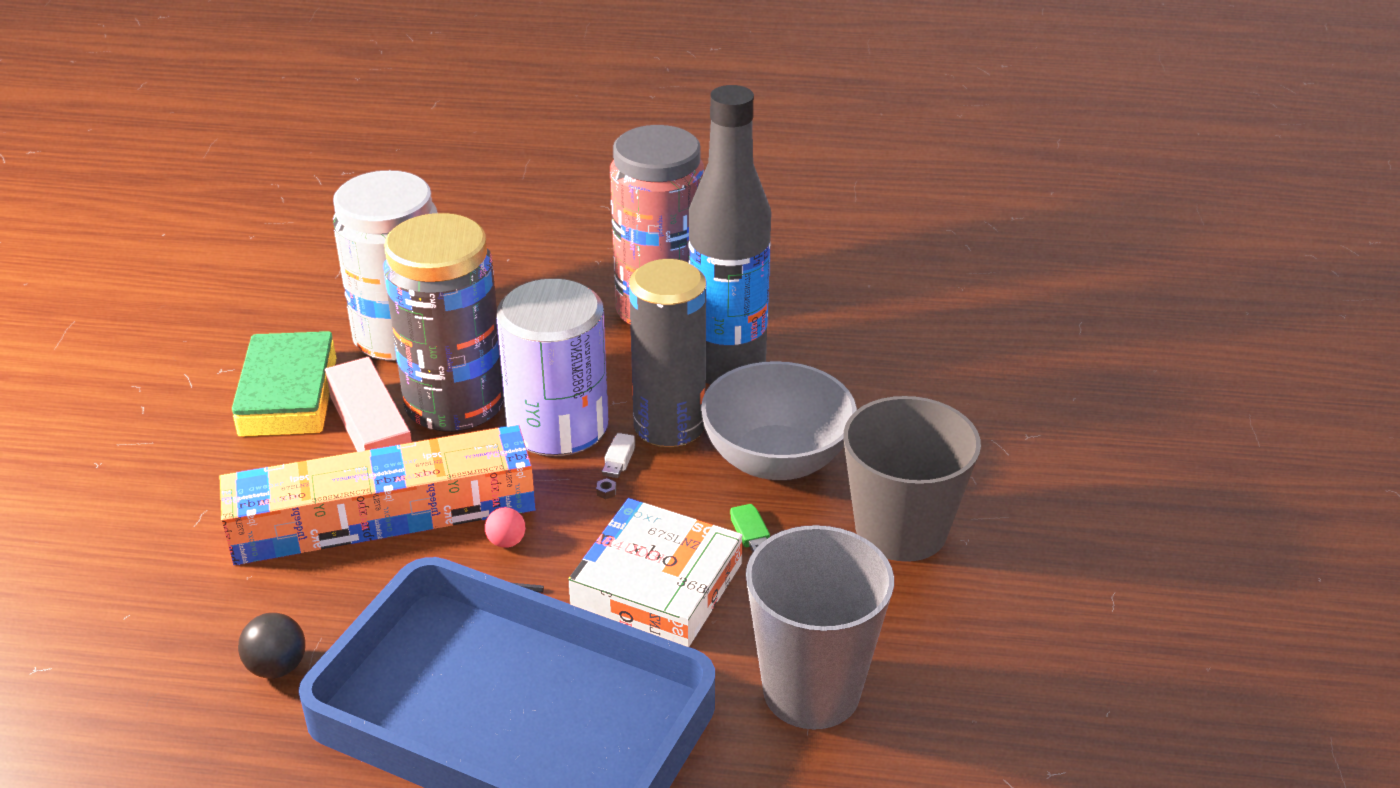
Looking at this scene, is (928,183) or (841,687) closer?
(841,687)

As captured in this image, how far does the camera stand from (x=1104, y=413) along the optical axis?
1.14 meters

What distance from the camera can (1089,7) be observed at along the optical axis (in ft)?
5.65

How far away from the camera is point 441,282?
3.422ft

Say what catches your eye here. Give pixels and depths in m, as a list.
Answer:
- bowl (777, 418): 1.125 m
- can (554, 365): 1.048 m

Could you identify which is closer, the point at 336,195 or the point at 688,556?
the point at 688,556

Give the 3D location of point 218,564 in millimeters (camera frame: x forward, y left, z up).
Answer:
(1015, 320, -113)

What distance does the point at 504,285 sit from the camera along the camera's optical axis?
4.190ft

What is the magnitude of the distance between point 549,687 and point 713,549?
0.460 ft

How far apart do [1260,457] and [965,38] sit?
71.2 centimetres

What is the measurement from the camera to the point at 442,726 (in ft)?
2.96

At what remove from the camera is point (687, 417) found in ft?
3.59

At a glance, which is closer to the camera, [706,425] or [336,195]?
[706,425]

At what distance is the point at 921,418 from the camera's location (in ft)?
3.38

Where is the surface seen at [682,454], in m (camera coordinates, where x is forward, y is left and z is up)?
(1.105, 0.013, -0.044)

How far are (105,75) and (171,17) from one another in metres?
0.15

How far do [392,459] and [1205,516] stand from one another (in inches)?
22.03

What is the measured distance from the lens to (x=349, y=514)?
3.326ft
